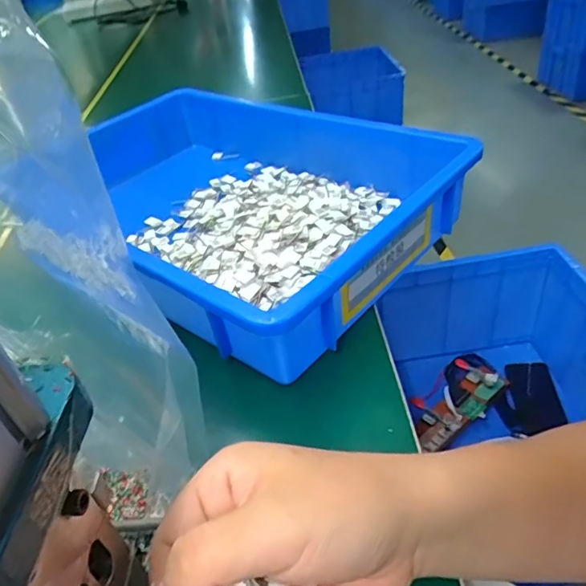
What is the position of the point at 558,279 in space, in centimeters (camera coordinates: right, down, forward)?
(48.0, -2.4, 93.9)

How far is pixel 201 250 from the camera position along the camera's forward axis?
48.6 centimetres

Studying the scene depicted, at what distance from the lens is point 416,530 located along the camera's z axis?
0.209 m

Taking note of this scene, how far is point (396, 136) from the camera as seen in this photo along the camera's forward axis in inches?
19.41

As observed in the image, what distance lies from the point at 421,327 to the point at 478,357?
0.126 meters

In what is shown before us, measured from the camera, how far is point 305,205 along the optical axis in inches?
19.78

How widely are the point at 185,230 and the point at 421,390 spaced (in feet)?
2.376

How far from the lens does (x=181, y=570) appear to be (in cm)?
17.8

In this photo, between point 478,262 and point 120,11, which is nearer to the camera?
point 478,262

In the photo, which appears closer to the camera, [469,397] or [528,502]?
[528,502]

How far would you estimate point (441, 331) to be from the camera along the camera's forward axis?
1.016 metres

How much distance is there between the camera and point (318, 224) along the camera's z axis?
0.481m

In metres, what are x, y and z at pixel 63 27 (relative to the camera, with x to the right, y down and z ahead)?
(-0.711, -0.820, 1.602)

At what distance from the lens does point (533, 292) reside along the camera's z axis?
97.5 cm

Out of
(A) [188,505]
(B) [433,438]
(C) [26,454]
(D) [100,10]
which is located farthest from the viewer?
(D) [100,10]

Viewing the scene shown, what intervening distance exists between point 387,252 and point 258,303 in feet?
0.371

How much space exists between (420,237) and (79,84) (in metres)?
1.673

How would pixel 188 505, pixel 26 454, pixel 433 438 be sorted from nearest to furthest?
pixel 26 454
pixel 188 505
pixel 433 438

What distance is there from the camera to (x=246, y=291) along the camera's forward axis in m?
0.437

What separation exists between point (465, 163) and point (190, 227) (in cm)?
27.4

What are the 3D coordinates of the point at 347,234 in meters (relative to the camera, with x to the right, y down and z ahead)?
(0.050, -0.053, 0.471)

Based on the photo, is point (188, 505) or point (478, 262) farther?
point (478, 262)

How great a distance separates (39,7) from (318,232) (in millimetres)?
2247
